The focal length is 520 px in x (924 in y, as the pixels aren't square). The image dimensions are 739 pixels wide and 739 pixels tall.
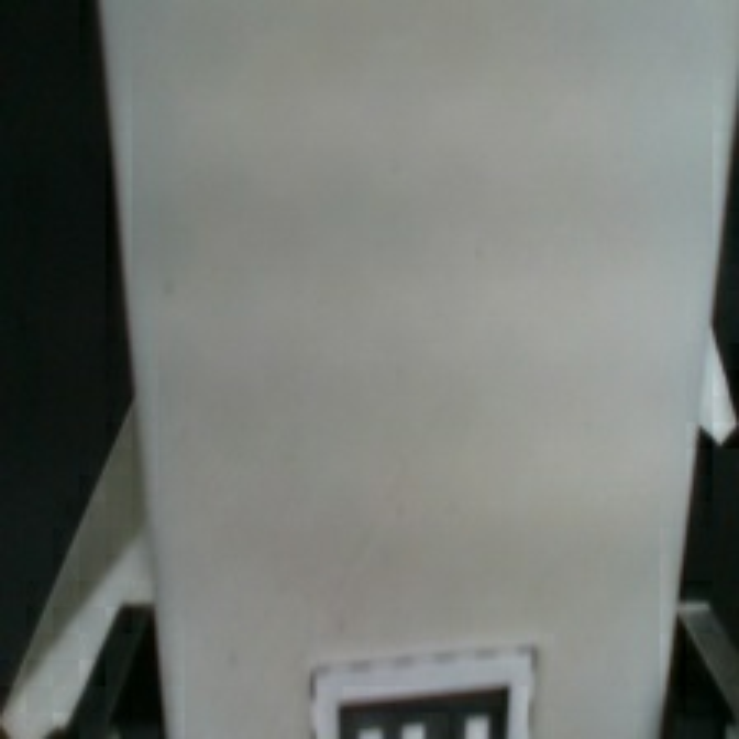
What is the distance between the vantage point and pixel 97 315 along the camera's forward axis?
0.206 meters

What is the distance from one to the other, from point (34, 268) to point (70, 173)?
0.083 feet

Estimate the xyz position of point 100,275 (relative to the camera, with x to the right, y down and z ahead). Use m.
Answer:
(-0.107, -0.019, 0.204)

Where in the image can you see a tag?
(423, 701)

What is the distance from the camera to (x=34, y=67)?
0.187 m

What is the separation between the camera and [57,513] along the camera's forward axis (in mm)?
215

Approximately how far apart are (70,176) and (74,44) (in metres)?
0.027

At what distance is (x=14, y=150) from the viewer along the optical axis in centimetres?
19.0

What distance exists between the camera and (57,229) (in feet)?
0.648

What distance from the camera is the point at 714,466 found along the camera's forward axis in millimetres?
289

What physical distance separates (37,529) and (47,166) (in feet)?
0.274

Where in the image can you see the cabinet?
(414, 331)

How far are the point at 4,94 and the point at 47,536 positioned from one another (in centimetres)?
9.9

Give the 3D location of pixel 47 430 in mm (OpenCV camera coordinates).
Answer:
(-130, 15, 208)

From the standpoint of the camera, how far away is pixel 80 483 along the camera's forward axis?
0.705 feet

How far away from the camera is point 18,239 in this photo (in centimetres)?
19.5
